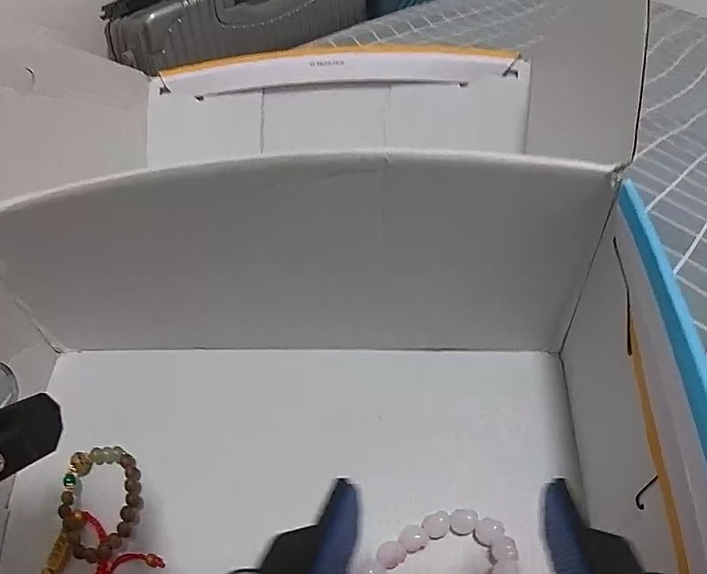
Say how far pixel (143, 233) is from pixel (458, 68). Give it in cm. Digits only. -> 29.0
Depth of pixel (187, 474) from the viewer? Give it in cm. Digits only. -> 22.5
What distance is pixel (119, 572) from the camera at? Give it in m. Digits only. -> 0.191
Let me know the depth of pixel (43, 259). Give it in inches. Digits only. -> 9.2
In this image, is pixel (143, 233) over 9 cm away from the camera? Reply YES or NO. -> YES.
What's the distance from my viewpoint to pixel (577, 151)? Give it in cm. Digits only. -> 23.4
